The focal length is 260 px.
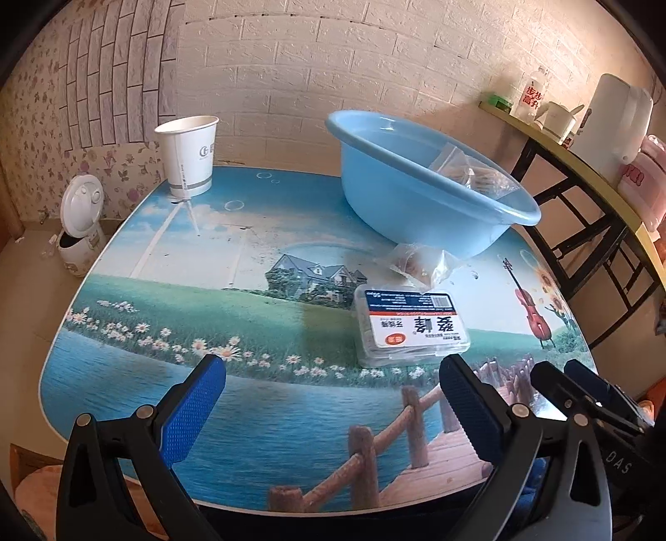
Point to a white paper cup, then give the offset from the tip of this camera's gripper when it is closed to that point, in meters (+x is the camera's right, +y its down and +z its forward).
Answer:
(189, 156), offset (-0.148, -0.165, 0.082)

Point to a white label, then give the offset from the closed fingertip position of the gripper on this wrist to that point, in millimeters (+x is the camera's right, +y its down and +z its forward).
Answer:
[409,328], offset (48, -6, 24)

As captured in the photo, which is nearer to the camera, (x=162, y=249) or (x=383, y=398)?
(x=383, y=398)

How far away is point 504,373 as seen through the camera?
171 mm

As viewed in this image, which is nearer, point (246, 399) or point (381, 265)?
point (246, 399)

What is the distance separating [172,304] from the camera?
0.16 meters

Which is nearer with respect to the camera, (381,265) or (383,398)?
(383,398)

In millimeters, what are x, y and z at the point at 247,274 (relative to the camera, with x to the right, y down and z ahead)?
(-66, -6, 191)

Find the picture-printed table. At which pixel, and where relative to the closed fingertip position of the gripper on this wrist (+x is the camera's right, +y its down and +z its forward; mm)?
[249,291], offset (-60, -28, 50)

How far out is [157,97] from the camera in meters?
0.49

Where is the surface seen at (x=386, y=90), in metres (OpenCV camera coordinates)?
(0.146, -0.517, 0.538)

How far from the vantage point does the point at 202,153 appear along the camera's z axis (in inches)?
8.70

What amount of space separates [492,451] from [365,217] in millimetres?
227

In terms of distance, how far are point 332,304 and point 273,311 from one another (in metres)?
0.04

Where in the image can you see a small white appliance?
[81, 225]

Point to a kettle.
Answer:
(611,124)

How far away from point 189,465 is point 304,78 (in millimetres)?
762

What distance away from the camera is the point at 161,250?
7.48 inches

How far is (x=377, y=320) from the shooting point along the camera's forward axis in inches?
6.04

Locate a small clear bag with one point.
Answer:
(416, 264)

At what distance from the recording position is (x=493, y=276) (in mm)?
260

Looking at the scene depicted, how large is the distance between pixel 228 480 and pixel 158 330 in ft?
0.35

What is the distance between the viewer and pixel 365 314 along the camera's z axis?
0.516 feet
